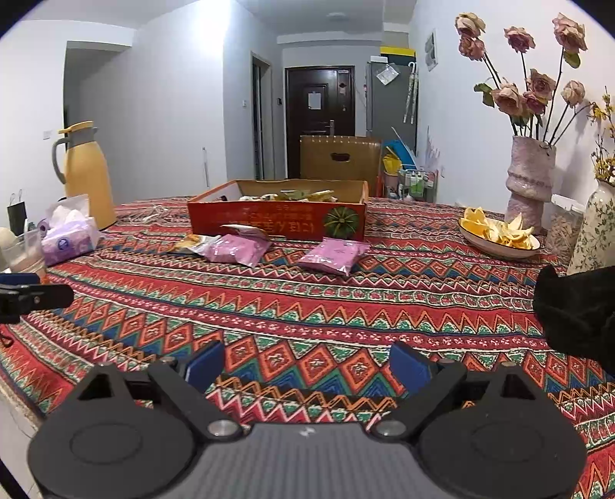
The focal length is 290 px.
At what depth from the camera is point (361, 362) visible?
24.1 centimetres

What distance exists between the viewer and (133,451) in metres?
0.041

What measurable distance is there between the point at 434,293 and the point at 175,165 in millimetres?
3295

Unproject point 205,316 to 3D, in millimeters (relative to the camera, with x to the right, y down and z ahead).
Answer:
(-115, 44, 301)

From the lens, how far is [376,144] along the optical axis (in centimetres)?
124.2

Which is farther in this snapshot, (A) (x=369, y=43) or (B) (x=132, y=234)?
(A) (x=369, y=43)

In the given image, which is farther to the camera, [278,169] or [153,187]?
[278,169]

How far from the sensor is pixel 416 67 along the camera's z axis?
228.3cm

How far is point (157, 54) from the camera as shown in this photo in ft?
7.181

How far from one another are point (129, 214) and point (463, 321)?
880 mm

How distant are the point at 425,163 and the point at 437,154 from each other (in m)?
0.438

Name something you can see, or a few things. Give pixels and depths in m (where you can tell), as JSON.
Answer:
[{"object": "red cardboard box", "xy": [276, 223], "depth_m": 0.480}, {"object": "yellow-and-white snack packet", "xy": [190, 243], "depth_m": 0.467}, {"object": "separate pink packet", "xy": [333, 255], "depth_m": 0.392}, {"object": "black cloth", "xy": [576, 307]}, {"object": "peel bowl", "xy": [499, 236], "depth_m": 0.419}]

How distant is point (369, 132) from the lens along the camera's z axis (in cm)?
278.8

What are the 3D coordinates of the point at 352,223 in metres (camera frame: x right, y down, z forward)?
(0.071, -0.087, 0.457)

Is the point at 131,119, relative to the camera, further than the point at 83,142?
Yes

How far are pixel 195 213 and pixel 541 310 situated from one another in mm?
573

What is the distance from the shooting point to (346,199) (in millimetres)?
656

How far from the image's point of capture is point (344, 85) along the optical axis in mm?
3948
